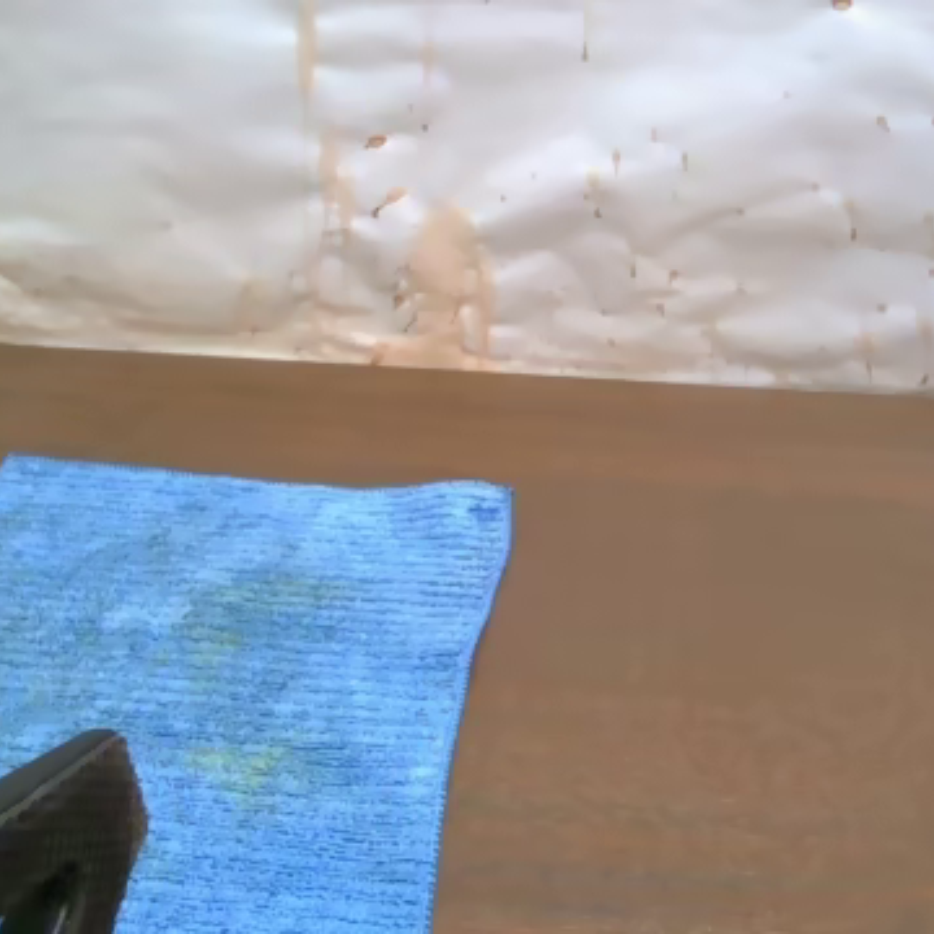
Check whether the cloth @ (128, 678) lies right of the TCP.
no
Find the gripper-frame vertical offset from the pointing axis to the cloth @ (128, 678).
down by 15.3cm
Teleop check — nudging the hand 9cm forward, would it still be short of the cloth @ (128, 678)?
yes
